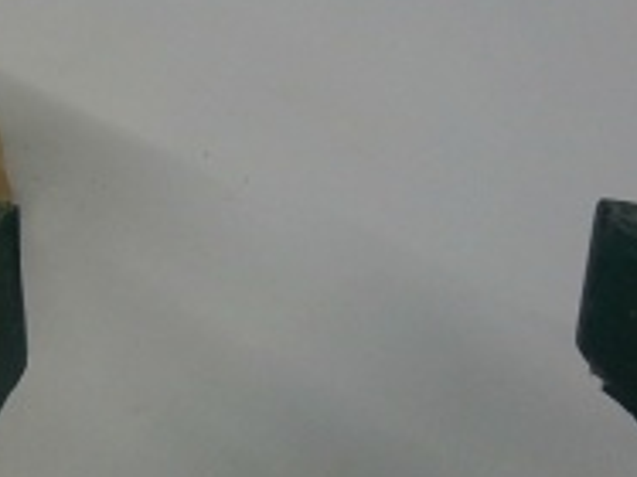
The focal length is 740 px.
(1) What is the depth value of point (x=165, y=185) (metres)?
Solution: Around 0.208 m.
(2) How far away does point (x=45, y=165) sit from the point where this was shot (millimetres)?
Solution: The depth is 212 mm.
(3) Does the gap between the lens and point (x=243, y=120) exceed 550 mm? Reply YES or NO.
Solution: NO
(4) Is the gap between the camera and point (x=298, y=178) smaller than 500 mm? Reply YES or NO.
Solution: YES
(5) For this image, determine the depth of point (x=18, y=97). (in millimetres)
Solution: Around 228 mm.
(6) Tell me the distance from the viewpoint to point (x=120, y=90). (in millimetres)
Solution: 230 mm from the camera.
